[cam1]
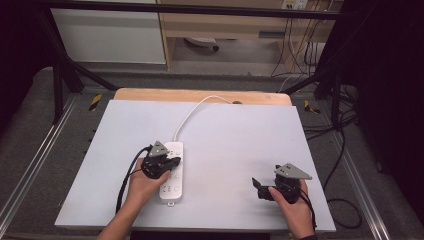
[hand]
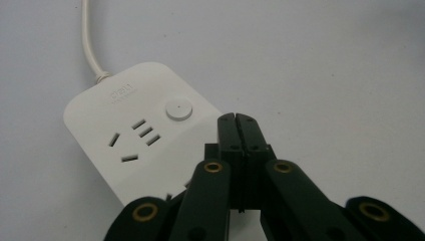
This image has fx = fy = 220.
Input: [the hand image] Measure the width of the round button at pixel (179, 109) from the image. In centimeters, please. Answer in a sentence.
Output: Width-wise, the round button at pixel (179, 109) comes in at 1.4 cm.
